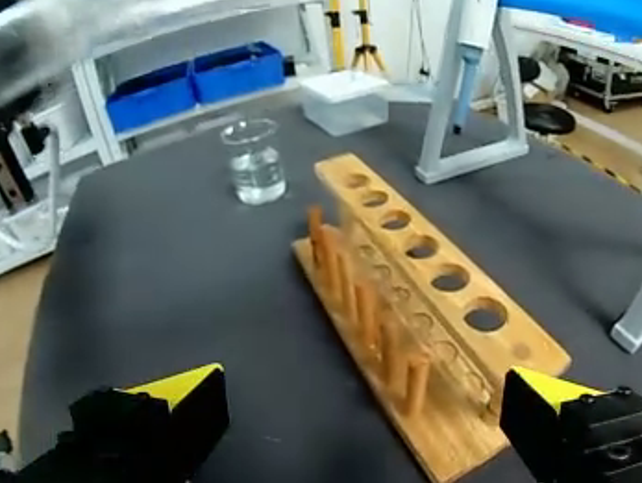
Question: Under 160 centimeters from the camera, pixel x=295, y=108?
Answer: Yep.

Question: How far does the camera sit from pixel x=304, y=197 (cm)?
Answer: Around 44.8 centimeters.

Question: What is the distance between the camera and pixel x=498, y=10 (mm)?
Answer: Around 331 millimeters.

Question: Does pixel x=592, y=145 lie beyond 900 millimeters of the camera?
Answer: Yep.

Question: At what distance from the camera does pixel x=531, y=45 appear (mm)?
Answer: Around 2592 millimeters.

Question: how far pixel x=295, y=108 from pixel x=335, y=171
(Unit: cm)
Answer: Around 45.6 centimeters.

